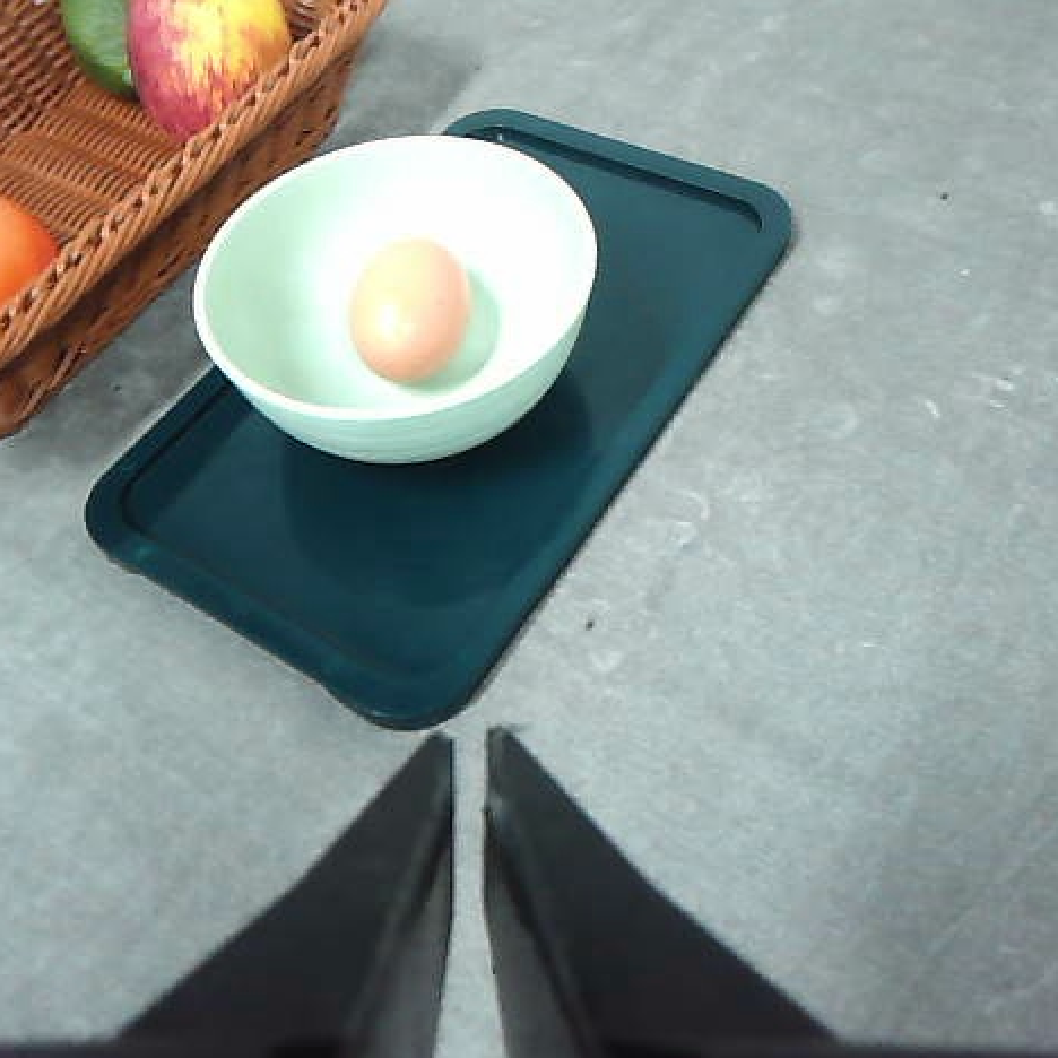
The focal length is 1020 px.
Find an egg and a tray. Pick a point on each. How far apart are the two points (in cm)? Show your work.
Egg: at (410, 295), depth ≈ 36.6 cm
Tray: at (389, 579), depth ≈ 34.1 cm
Difference across the image ≈ 10.1 cm
Depth difference = 36.6 - 34.1 = 2.5 cm
Distance = sqrt(difference across the image^2 + depth difference^2) = sqrt(10.1^2 + 2.5^2) = 10.4 cm
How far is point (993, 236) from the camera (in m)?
0.400
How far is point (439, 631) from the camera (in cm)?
32.7
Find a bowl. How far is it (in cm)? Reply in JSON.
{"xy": [279, 267], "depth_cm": 37.1}
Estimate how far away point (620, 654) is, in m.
0.320
